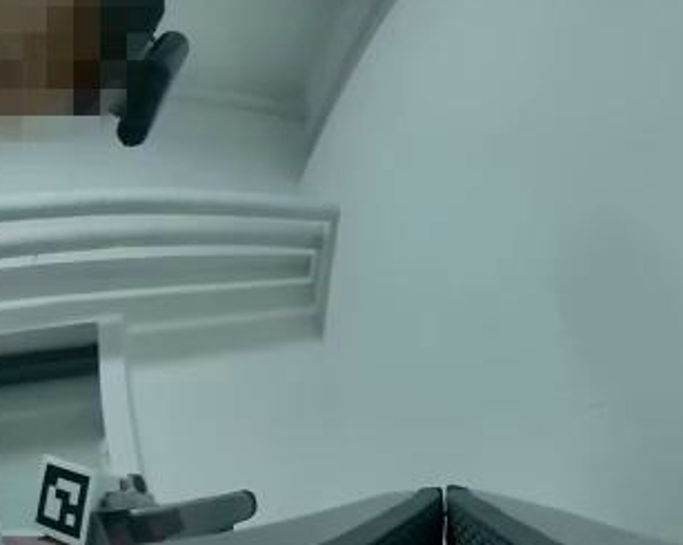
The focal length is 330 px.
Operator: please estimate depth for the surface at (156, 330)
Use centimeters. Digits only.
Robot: 150.5
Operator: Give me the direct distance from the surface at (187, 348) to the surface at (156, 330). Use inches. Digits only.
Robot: 6.3
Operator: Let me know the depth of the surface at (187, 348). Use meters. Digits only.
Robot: 1.519
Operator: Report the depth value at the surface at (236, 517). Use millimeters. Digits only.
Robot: 258
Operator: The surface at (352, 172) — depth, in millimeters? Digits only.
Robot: 1431
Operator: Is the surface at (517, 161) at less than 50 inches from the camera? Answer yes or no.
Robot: Yes
